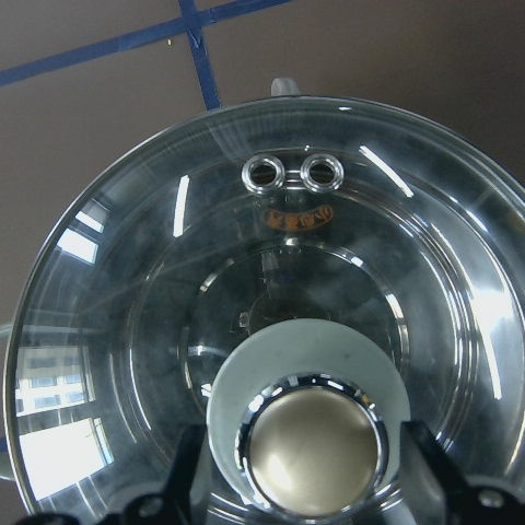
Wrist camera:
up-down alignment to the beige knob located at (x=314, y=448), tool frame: 0.4 inches up.
